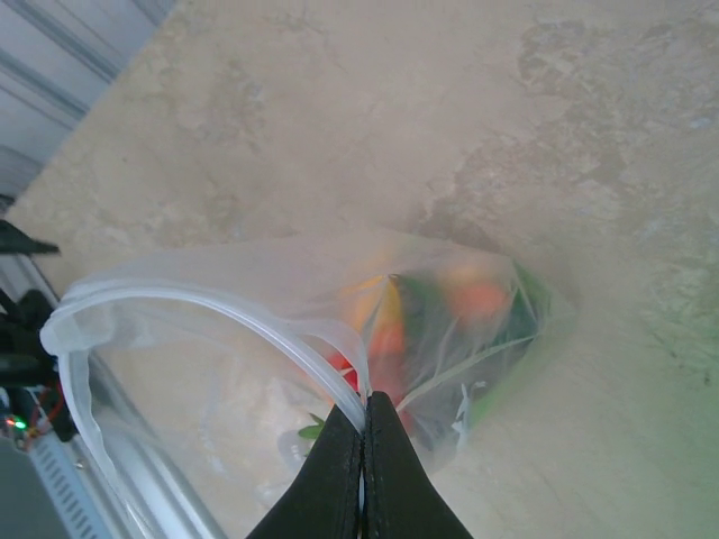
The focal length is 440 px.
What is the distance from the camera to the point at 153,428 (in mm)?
460

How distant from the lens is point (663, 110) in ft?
1.236

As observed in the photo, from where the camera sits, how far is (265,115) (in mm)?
515

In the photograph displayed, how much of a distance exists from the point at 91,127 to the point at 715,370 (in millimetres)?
742

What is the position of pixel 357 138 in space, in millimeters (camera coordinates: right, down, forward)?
(1, -135, 467)

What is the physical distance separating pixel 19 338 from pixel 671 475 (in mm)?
616

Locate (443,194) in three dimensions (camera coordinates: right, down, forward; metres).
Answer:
(0.082, -0.069, 0.421)

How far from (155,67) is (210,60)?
0.090 metres

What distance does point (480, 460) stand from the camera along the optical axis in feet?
1.166

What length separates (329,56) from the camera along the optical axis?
0.506 m

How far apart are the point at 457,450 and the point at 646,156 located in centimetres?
29.4

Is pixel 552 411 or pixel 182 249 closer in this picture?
pixel 552 411

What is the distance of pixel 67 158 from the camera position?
1.990ft

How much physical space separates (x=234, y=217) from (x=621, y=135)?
1.274ft

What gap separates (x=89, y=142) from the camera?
602mm

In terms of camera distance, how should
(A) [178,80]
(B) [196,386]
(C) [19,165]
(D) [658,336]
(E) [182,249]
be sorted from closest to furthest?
(D) [658,336] < (B) [196,386] < (E) [182,249] < (A) [178,80] < (C) [19,165]

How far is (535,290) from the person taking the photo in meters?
0.371

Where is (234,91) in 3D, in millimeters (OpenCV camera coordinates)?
(-150, -215, 540)

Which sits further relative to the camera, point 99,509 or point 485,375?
point 99,509

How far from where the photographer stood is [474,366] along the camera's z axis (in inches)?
14.65

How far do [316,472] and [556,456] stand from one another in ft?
1.110

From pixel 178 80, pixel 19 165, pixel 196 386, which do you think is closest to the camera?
pixel 196 386

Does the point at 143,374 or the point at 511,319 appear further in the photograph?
the point at 143,374
